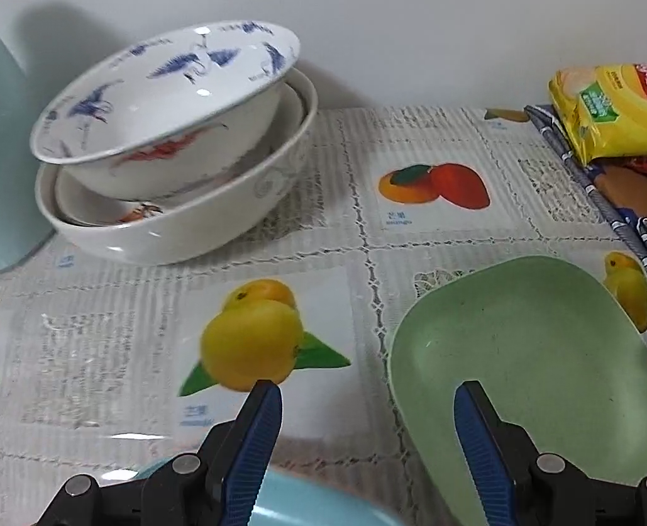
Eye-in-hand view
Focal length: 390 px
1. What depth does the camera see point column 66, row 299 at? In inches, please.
In camera coordinates, point column 66, row 299 has a depth of 8.9 inches.
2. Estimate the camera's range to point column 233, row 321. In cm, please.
The z-distance from the camera to point column 233, row 321 is 20.2 centimetres.
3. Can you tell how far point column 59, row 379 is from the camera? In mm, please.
The range from the camera to point column 59, row 379 is 190 millimetres.
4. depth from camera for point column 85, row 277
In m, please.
Point column 85, row 277 has a depth from the camera of 0.237 metres.
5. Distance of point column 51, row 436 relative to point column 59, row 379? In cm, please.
The direct distance between point column 59, row 379 and point column 51, row 436 works out to 3.7 centimetres.
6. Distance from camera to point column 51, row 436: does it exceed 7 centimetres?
Yes
